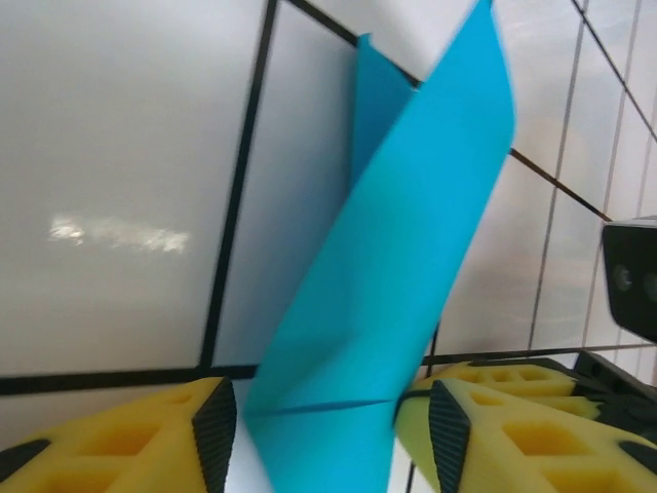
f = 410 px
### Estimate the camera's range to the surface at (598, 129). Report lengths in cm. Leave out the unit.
27.6

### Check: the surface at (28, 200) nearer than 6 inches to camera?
Yes.

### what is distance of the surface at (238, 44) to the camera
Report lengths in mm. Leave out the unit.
98

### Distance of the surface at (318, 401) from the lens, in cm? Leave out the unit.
11.3

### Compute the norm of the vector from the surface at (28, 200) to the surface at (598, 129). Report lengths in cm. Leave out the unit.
32.3

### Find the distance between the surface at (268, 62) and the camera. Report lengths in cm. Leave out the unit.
10.4

